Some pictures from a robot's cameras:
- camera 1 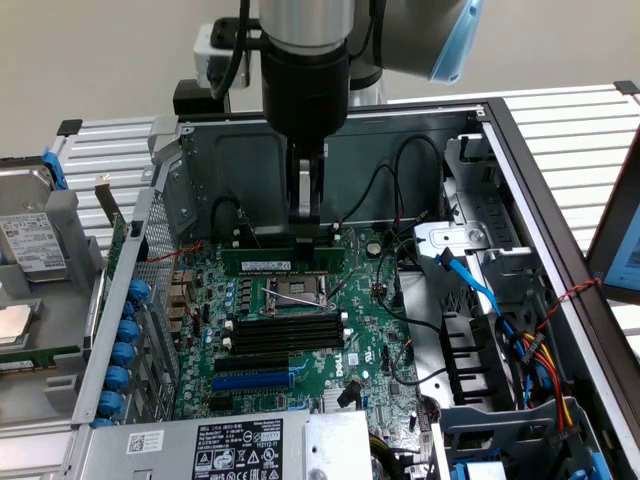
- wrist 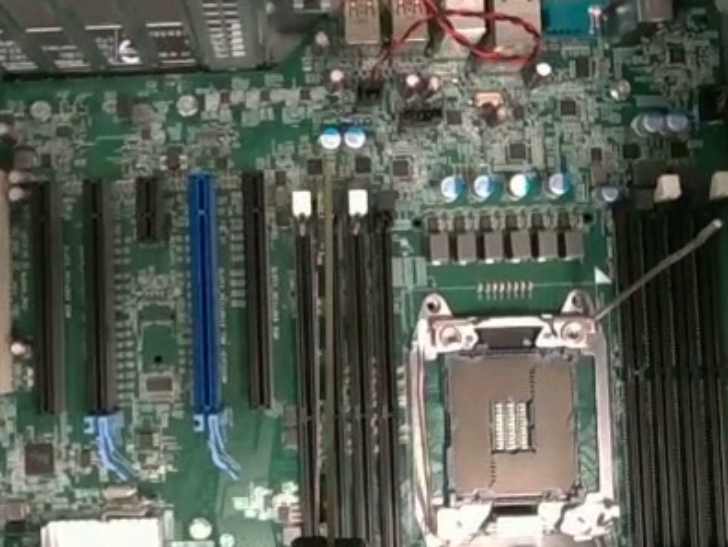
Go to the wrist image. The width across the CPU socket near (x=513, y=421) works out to 3.0 inches.
